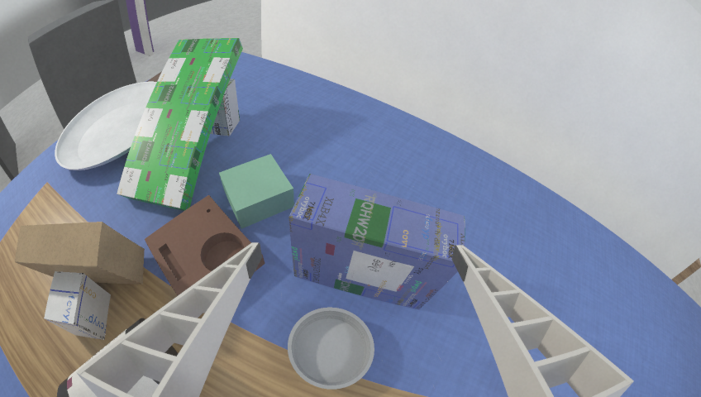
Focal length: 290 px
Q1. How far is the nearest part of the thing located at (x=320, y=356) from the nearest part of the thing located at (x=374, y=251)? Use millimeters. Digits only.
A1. 22

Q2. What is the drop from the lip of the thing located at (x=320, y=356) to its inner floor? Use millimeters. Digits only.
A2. 13

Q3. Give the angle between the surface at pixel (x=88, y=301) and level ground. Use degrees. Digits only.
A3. 90

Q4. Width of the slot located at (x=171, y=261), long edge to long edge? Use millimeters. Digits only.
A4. 10

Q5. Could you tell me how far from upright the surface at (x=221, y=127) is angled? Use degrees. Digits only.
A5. 0

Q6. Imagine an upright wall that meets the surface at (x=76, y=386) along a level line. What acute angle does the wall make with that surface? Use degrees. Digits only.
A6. 76

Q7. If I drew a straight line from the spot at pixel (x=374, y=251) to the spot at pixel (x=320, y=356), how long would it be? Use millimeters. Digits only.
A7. 98

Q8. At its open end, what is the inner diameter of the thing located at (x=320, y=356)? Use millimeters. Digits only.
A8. 60

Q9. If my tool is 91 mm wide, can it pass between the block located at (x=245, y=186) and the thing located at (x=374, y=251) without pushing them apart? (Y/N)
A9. N

